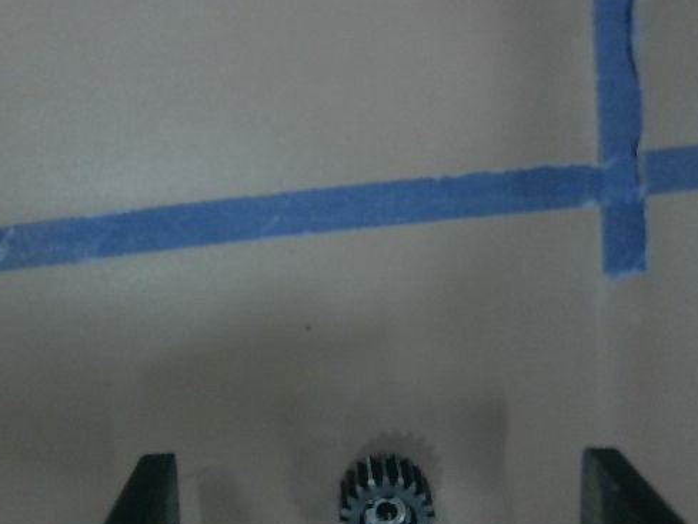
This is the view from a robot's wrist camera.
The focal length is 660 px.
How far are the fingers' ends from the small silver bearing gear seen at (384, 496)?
1.4 centimeters.

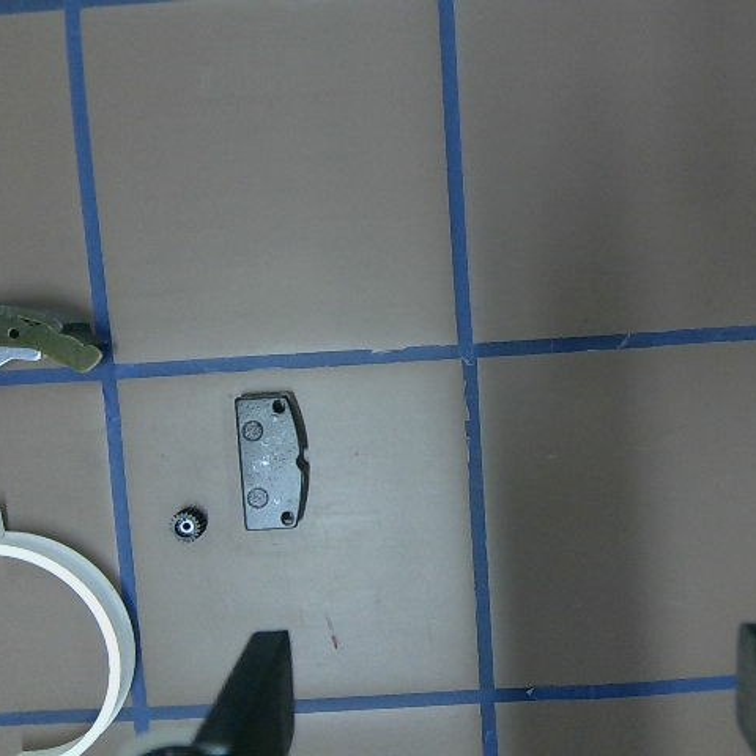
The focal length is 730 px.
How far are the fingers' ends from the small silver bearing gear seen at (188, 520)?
37.9 centimeters.

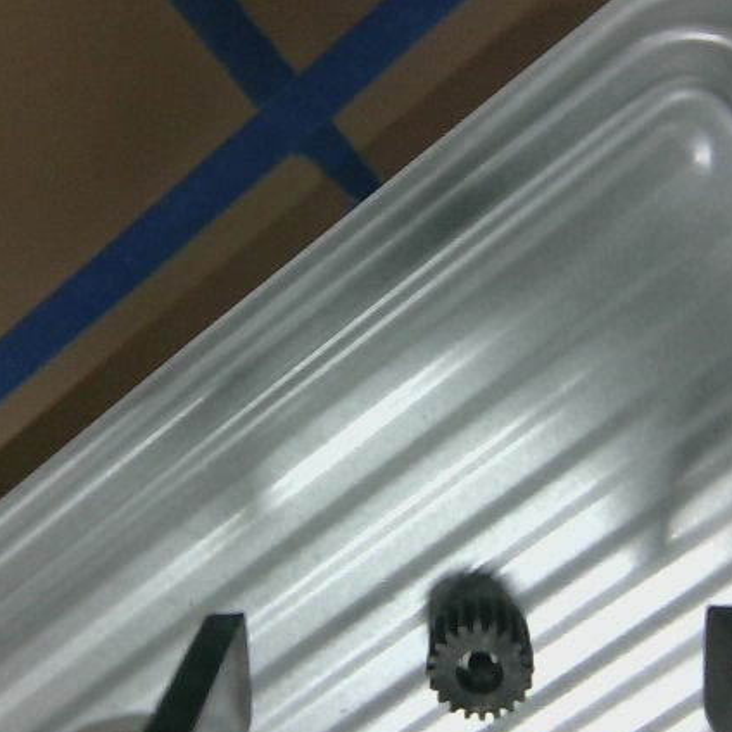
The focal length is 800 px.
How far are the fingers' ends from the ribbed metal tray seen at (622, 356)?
6.4 centimeters.

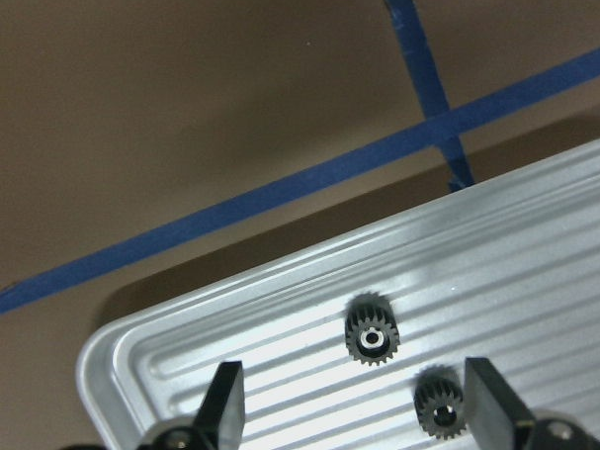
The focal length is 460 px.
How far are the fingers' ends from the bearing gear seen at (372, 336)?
2.8 centimeters.

